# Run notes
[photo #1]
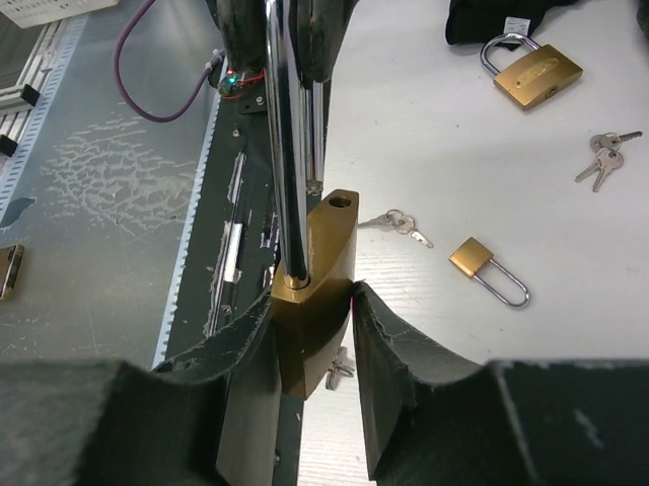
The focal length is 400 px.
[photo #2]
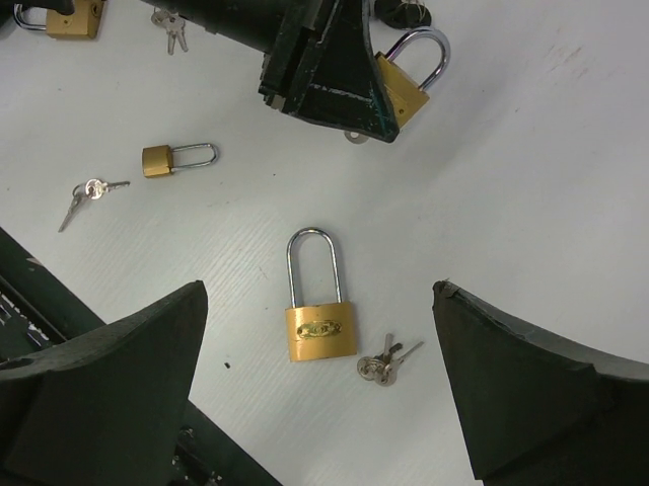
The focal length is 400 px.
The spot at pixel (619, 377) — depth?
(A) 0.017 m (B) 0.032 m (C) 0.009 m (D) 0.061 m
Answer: D
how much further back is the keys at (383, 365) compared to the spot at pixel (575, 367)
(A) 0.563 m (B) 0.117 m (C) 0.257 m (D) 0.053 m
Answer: C
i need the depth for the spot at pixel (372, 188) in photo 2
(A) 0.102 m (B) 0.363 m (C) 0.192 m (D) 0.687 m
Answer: B
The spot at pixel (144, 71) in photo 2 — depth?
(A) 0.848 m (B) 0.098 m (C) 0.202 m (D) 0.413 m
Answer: D
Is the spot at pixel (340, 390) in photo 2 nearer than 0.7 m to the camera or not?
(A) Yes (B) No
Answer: A
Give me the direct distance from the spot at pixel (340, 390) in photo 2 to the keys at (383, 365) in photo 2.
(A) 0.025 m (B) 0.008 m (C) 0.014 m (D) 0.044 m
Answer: D
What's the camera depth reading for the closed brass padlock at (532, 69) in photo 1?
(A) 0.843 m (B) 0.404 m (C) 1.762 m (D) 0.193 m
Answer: B
